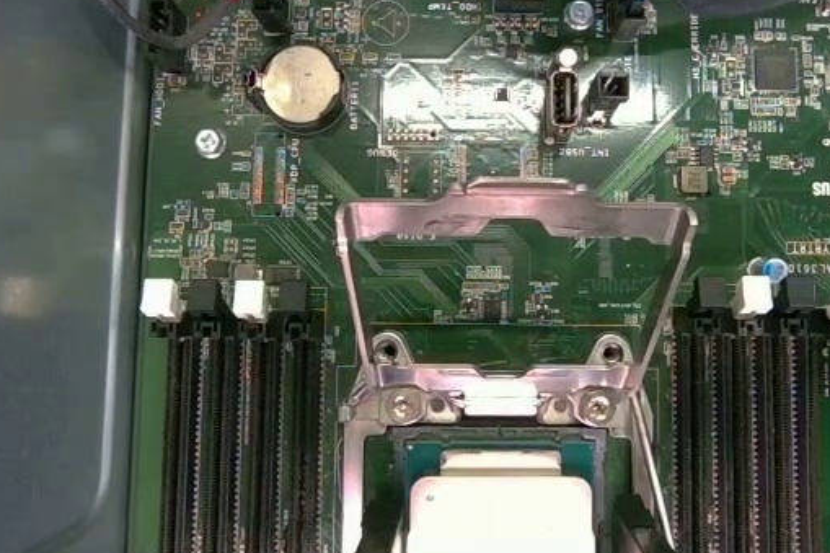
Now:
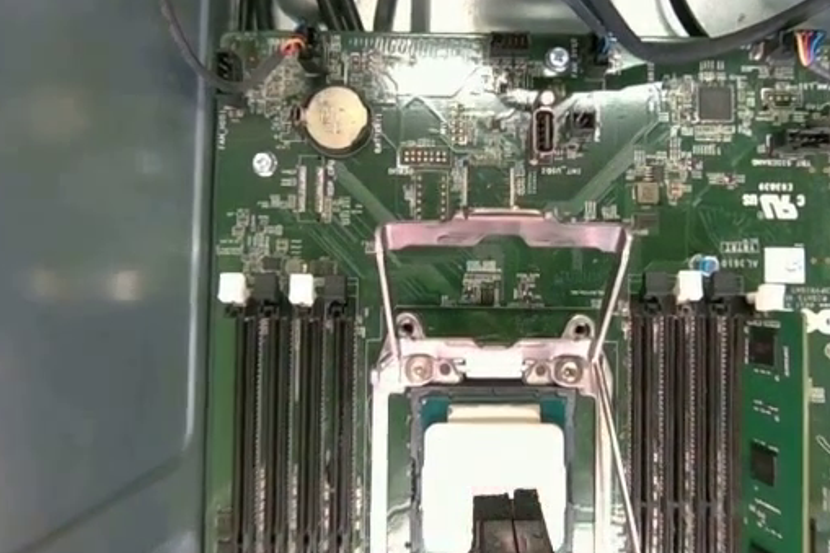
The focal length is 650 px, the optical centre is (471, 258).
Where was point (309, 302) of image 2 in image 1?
[259, 316]
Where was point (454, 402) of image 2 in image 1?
[449, 447]
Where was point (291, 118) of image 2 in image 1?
[244, 85]
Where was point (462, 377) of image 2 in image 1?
[459, 415]
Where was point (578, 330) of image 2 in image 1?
[607, 353]
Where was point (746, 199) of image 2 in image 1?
[816, 188]
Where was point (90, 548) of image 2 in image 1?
out of view
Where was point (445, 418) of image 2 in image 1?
[438, 468]
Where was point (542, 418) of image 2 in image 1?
[563, 468]
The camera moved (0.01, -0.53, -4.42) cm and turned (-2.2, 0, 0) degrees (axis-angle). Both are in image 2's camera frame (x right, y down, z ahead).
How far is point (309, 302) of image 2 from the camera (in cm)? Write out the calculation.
Match in image 1: (259, 316)
Lens distortion: small
Corrected for the turn = (259, 316) rotated by (2.2, 0, 0) degrees = (260, 291)
Shift in x = 260 - 309 = -49 px
Pixels from centre = 260 - 471 = -211 px
Depth = (focal length * move right - pixels from centre * move ahead) / shift = (650 * 0.01 - (-211) * (-4.42)) / (-49) = (6.5 - 932.62) / (-49) = -926.12 / (-49) = 18.9 cm
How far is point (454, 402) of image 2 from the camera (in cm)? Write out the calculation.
Match in image 1: (449, 447)
Lens distortion: small
Corrected for the turn = (449, 447) rotated by (2.2, 0, 0) degrees = (449, 420)
Shift in y = 420 - 402 = 18 px
Pixels from centre = 420 - 258 = 162 px
Depth = (focal length * move down - pixels from centre * move ahead) / shift = (650 * (-0.53) - 162 * (-4.42)) / 18 = (-344.5 - (-716.04)) / 18 = 371.54 / 18 = 20.6 cm
